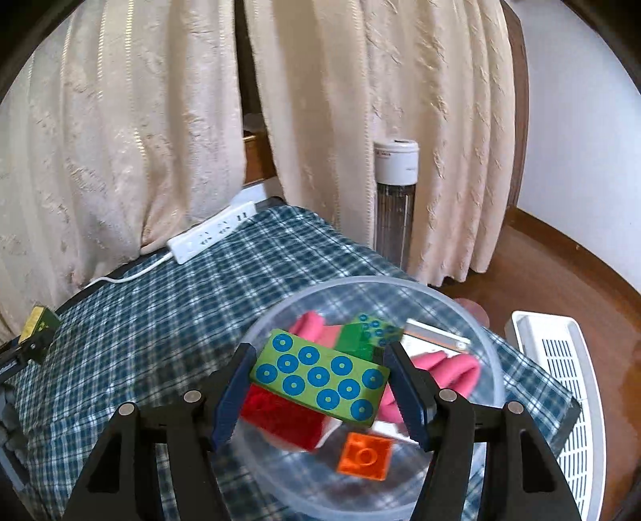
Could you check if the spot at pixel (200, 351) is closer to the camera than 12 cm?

nope

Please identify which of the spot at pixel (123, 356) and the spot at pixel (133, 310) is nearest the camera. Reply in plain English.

Checking the spot at pixel (123, 356) against the spot at pixel (133, 310), the one with less depth is the spot at pixel (123, 356).

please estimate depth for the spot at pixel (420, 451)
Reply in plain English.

The spot at pixel (420, 451) appears at a camera distance of 14.4 cm.

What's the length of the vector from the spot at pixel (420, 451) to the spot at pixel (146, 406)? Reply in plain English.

In the real scene, the spot at pixel (420, 451) and the spot at pixel (146, 406) are separated by 26.3 cm, point to point.

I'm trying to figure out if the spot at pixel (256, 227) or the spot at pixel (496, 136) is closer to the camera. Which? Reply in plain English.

Comparing the spot at pixel (256, 227) and the spot at pixel (496, 136), the smaller distance from the camera belongs to the spot at pixel (256, 227).

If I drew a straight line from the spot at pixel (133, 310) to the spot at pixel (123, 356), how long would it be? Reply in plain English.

distance from the spot at pixel (133, 310) to the spot at pixel (123, 356) is roughly 9.2 cm

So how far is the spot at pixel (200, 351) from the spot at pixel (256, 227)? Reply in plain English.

From the spot at pixel (200, 351) to the spot at pixel (256, 227) it is 27.3 cm.

